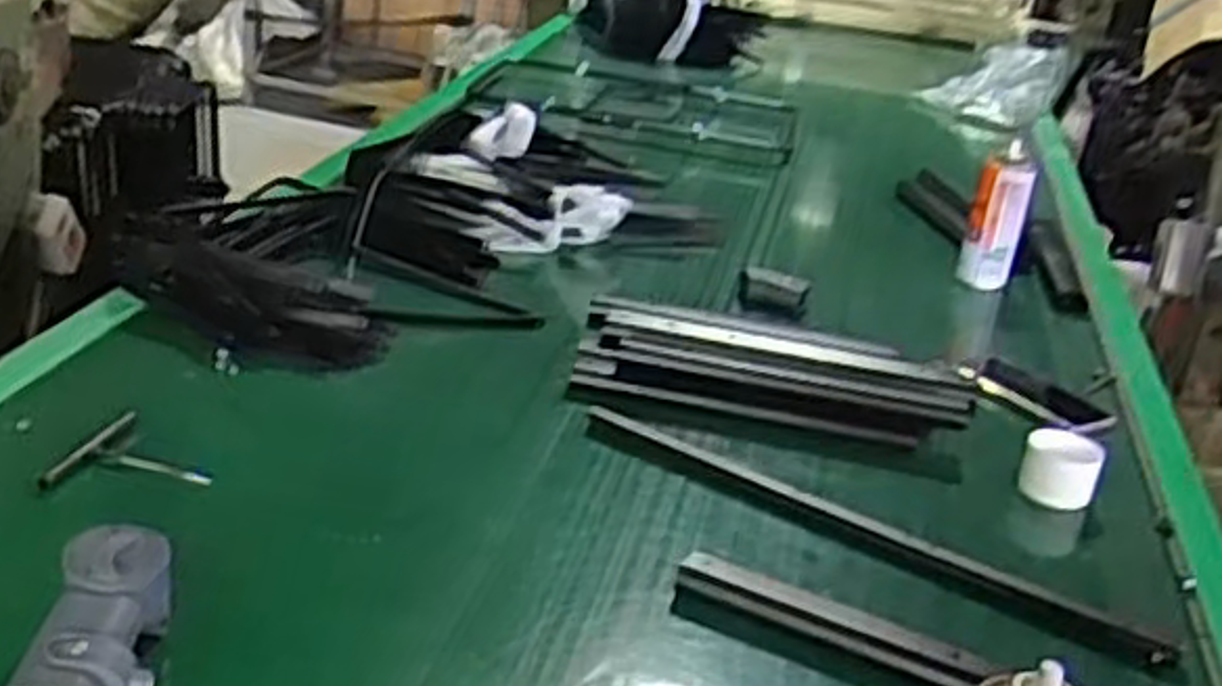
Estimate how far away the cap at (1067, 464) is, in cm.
126.1
